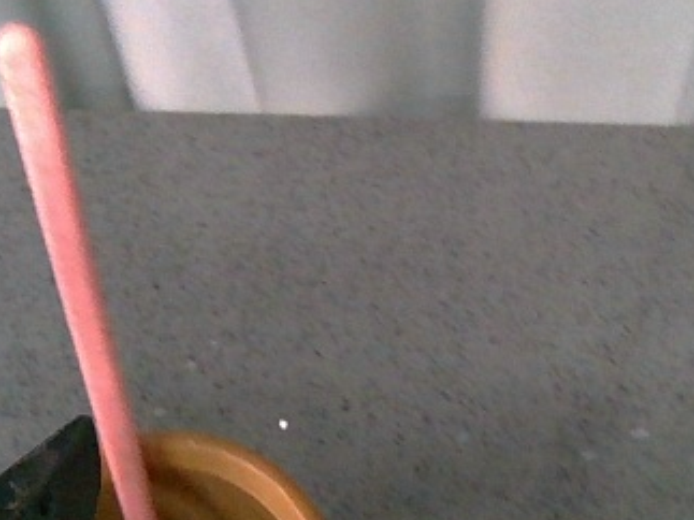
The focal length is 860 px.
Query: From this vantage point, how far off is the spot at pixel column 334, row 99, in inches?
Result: I'd estimate 17.6 in.
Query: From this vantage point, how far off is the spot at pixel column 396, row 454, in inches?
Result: I'd estimate 12.6 in.
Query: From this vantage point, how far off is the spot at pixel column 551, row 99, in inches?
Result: I'd estimate 16.8 in.
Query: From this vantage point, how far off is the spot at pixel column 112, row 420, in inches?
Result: I'd estimate 6.7 in.
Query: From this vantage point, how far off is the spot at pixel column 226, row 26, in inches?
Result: I'd estimate 15.9 in.
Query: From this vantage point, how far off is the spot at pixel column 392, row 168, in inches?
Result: I'd estimate 16.4 in.
